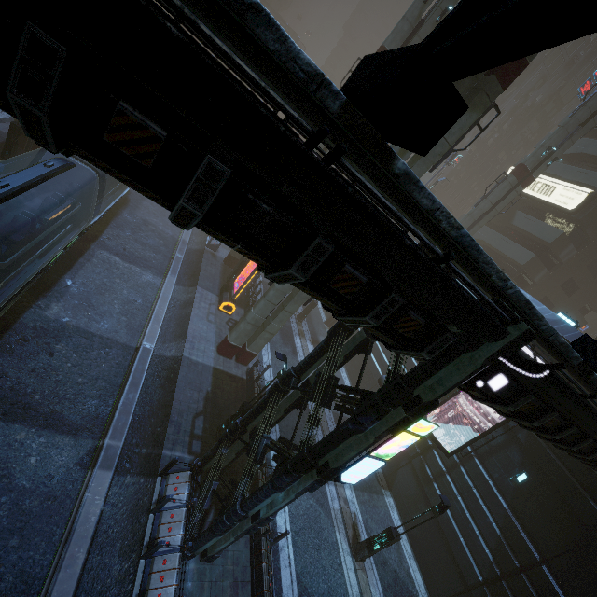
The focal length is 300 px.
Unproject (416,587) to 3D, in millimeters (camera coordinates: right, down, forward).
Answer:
(5939, 14530, 15023)

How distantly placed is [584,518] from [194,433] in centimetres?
1661

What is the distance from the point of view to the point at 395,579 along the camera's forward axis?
14.5m

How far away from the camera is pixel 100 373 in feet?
44.1

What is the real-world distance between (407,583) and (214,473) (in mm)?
12432

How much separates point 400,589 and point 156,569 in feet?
40.0

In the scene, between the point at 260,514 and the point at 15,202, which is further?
the point at 15,202

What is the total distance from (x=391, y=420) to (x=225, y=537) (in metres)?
7.05

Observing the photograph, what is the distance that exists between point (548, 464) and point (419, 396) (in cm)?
1275

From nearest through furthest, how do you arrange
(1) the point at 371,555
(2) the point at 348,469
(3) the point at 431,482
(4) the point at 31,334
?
(2) the point at 348,469, (4) the point at 31,334, (1) the point at 371,555, (3) the point at 431,482

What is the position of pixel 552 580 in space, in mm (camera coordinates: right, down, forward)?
(10372, 11514, 12180)

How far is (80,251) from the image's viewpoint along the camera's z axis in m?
17.9

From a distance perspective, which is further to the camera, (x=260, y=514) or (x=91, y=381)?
(x=91, y=381)

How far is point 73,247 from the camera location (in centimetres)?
1770

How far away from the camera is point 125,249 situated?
68.0ft

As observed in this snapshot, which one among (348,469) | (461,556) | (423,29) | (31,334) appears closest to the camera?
(348,469)

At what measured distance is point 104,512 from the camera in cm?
1009

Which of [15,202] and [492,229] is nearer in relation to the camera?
[15,202]

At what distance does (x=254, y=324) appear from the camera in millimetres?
16703

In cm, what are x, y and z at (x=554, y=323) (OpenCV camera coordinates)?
(1435, 139, 1673)

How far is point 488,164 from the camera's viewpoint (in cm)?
5241

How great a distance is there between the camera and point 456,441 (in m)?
17.2

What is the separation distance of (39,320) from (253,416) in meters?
11.0
